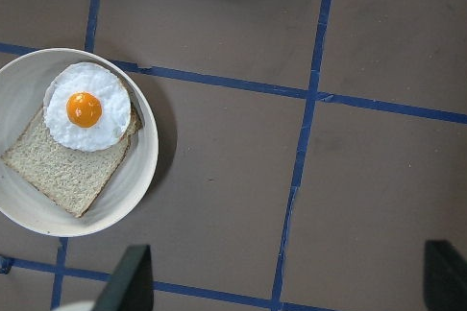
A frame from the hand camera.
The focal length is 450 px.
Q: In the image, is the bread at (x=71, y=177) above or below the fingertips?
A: above
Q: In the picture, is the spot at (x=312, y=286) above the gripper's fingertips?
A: nope
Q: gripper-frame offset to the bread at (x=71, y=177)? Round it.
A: left by 20cm, down by 7cm, forward by 31cm
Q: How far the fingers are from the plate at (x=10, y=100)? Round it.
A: about 42cm
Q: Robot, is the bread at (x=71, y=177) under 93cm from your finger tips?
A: yep
